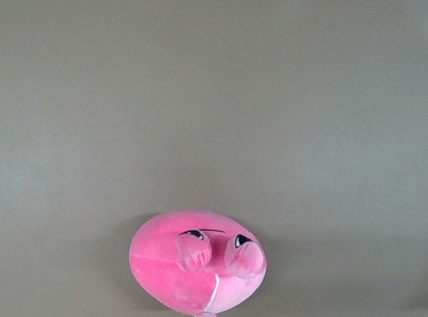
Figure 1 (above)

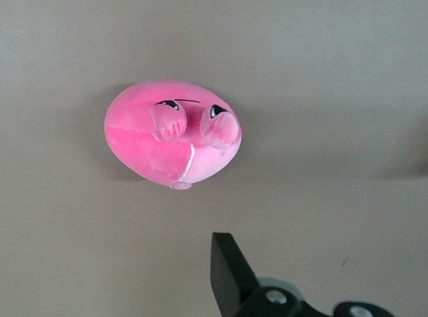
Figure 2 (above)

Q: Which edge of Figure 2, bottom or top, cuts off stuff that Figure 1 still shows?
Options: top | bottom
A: top
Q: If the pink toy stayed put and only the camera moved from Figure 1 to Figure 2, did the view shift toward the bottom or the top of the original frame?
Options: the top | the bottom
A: the bottom
